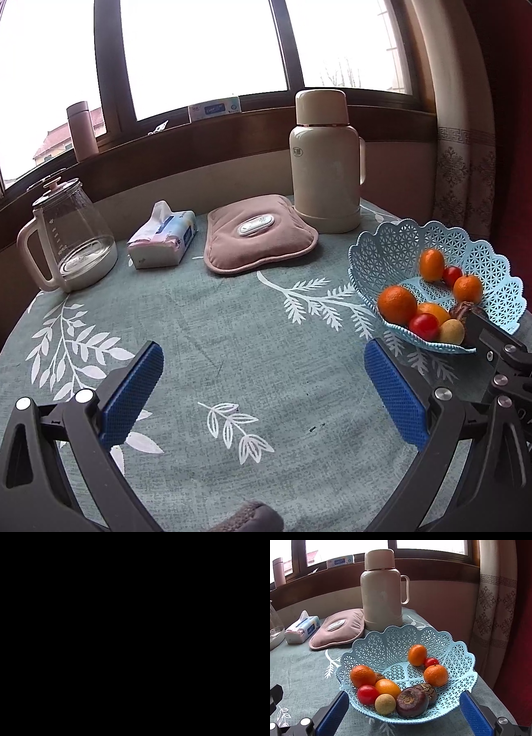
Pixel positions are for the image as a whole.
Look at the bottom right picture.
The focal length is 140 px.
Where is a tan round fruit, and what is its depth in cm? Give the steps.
Pixel: (385, 704)
Edge pixels: (374, 706), (396, 703)
Apparent span = √((396 − 374)² + (706 − 703)²) = 22 px
Real span ≈ 2.6 cm
Distance from the camera = focal length × real span ÷ apparent span = 140 × 2.6 ÷ 22 = 16.5 cm
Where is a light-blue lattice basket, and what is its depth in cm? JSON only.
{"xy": [404, 634], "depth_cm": 29.2}
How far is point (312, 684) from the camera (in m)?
0.231
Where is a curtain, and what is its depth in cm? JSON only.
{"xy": [495, 607], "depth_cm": 64.2}
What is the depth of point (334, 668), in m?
0.268
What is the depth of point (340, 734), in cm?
15.6
